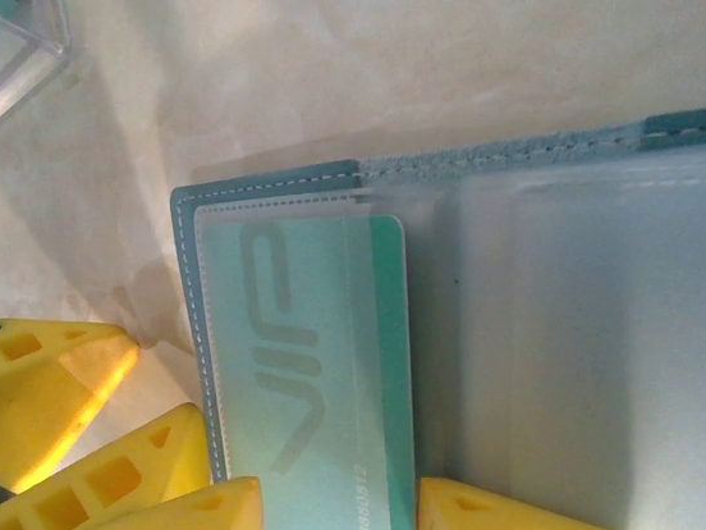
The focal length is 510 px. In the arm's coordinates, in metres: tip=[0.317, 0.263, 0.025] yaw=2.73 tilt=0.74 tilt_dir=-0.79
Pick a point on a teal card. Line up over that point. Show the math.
Teal card: pixel (307, 304)
Going straight down, the gripper lands at: (361, 490)
Gap right in the picture ≈ -0.012 m
Gap up in the picture ≈ 0.035 m
Picture right, in the arm's axes = (cos(yaw), sin(yaw)) = (cos(2.73), sin(2.73)) = (-0.916, 0.400)
Picture up, in the arm's axes = (-sin(yaw), cos(yaw)) = (-0.400, -0.916)
Move = gap right × picture right + gap up × picture up = -0.012 × (-0.916, 0.400) + 0.035 × (-0.400, -0.916) = (-0.003, -0.037) m
New position = tip + move = (0.317, 0.263) + (-0.003, -0.037) = (0.314, 0.226) m
Length of the move = √((-0.003)² + (-0.037)²) = 0.037 m
Lined up already (within 0.02 m)? 0.037 ≥ 0.02, so no
